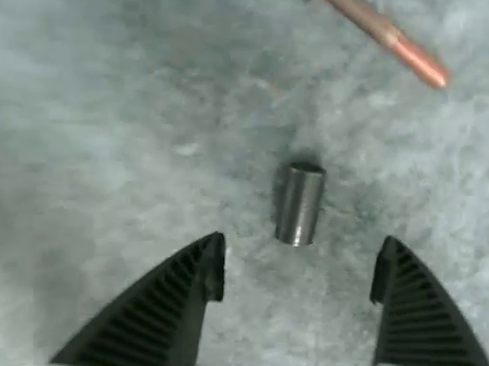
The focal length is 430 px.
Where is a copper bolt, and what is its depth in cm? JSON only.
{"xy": [369, 23], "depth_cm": 17.0}
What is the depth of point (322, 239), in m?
0.19
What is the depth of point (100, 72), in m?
0.20
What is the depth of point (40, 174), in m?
0.21
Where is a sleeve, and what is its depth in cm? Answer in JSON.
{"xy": [300, 203], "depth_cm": 17.6}
